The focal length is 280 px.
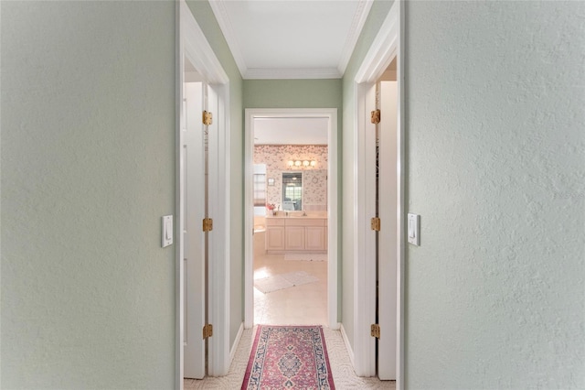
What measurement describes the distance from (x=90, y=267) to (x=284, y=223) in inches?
217

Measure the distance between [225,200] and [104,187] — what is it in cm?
127

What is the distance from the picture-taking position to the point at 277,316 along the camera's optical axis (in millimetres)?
3066

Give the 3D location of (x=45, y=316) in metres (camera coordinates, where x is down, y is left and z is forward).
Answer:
(0.26, 0.53, 0.59)

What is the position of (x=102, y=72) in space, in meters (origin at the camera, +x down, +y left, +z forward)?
(-0.33, 0.51, 0.74)

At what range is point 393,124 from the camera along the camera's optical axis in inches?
78.7

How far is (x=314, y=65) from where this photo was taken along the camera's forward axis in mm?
2625

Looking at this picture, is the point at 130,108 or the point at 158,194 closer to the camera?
the point at 130,108

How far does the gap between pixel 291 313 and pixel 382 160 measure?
2.06 meters

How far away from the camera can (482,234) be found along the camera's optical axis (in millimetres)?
708

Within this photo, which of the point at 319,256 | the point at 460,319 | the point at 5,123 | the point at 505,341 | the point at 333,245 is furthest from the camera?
the point at 319,256

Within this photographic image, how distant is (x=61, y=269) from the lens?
0.63 meters

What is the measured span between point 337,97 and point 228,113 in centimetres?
118

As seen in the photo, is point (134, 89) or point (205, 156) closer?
point (134, 89)

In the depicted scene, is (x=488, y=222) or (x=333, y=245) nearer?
(x=488, y=222)

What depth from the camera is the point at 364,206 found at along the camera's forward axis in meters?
2.04

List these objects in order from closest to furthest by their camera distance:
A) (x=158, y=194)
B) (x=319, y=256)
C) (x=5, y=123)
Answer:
(x=5, y=123) → (x=158, y=194) → (x=319, y=256)

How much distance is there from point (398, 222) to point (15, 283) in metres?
1.21

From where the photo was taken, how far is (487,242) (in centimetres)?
69

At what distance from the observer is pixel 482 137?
70cm

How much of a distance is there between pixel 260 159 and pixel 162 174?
620 cm

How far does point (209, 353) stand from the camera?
2.05 m

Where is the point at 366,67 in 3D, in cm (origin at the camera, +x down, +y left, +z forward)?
(-84, -49, 182)
